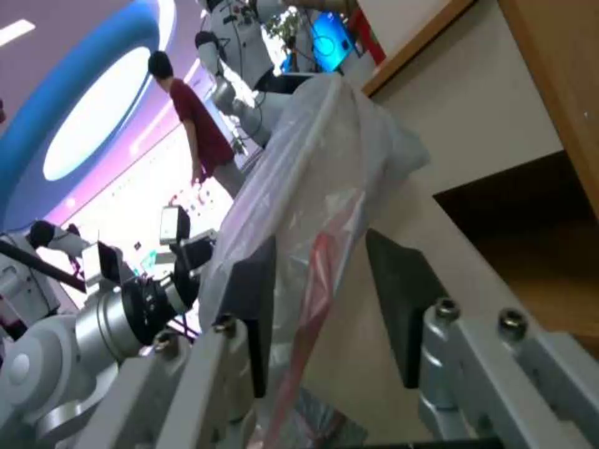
The spot at pixel (542, 264) has a depth from the camera of 535 millimetres.
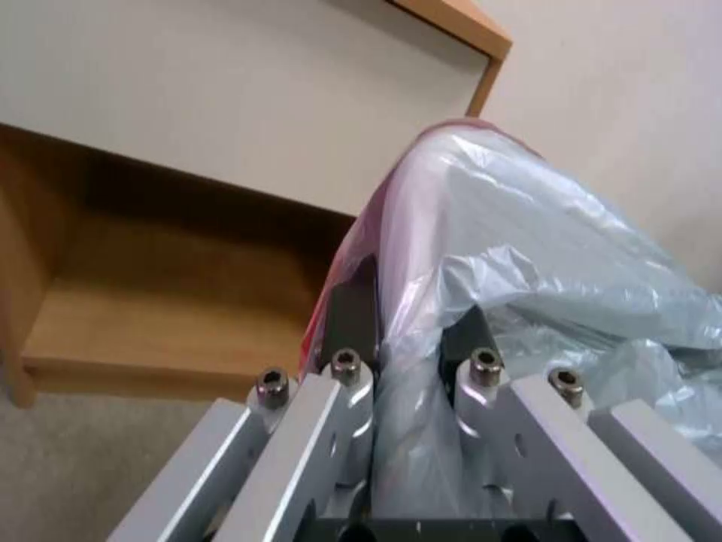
The spot at pixel (581, 254) has a depth from the camera of 136 millimetres.
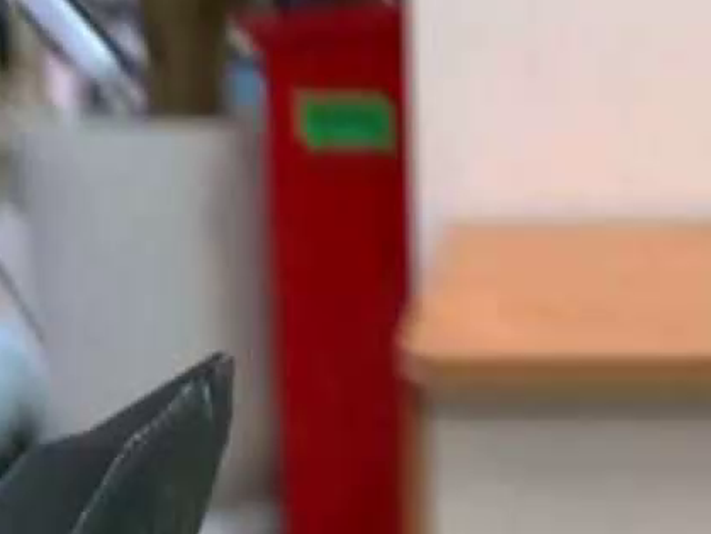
The spot at pixel (380, 141) has a depth from the camera of 917 millimetres.
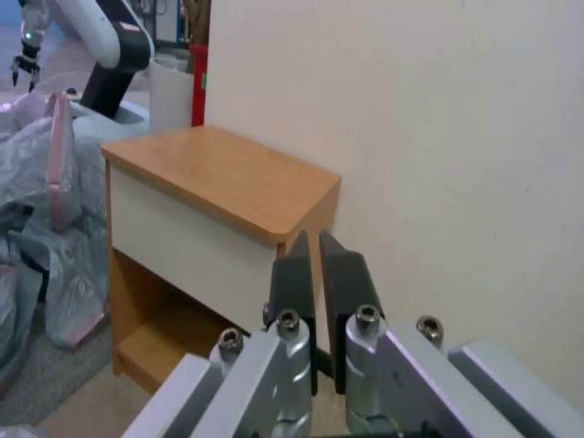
The spot at pixel (121, 78) has a depth from the camera of 1553 millimetres.
